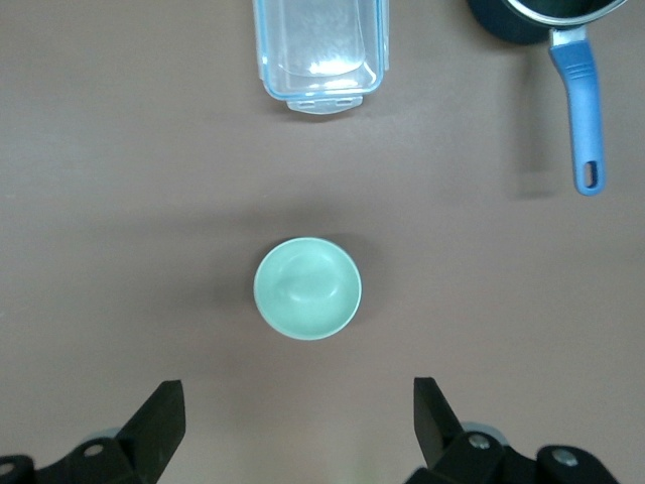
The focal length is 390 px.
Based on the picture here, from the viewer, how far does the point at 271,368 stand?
0.561 meters

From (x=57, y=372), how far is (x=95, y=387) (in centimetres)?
5.9

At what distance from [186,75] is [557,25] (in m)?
0.412

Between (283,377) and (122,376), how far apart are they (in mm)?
238

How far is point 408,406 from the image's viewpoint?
1.854 feet

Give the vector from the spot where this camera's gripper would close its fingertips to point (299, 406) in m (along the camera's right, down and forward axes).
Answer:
(-0.026, 0.180, 0.408)

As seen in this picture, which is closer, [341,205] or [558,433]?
[341,205]

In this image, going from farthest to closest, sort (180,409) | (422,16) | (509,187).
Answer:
(509,187) > (422,16) > (180,409)

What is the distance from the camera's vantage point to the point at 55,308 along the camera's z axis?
55.5 centimetres

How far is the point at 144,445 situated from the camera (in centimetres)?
11.7

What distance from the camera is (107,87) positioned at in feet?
1.600

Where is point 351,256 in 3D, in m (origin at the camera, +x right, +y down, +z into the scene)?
(0.035, 0.018, 0.526)

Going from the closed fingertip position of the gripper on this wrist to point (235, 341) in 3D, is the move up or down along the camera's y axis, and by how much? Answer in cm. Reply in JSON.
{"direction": "down", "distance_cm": 7.9}

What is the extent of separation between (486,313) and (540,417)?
18.7cm

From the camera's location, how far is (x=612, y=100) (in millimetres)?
474

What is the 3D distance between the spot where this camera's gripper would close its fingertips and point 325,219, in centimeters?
36.9

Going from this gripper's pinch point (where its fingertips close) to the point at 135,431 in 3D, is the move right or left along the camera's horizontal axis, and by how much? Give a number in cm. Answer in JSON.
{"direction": "left", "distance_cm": 4.5}

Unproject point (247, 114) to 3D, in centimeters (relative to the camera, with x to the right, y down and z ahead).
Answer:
(-9.8, -16.2, 49.0)

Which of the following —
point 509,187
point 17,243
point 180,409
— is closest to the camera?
point 180,409

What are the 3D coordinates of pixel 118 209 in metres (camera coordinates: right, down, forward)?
(-0.278, -0.046, 0.521)

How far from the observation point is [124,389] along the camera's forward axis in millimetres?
571

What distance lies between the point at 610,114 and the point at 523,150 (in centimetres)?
11.1

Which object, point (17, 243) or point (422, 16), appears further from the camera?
point (17, 243)

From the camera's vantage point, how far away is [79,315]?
0.554m

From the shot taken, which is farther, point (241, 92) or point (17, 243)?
point (17, 243)

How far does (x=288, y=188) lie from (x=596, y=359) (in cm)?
49.1

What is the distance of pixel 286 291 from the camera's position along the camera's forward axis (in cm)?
52.8
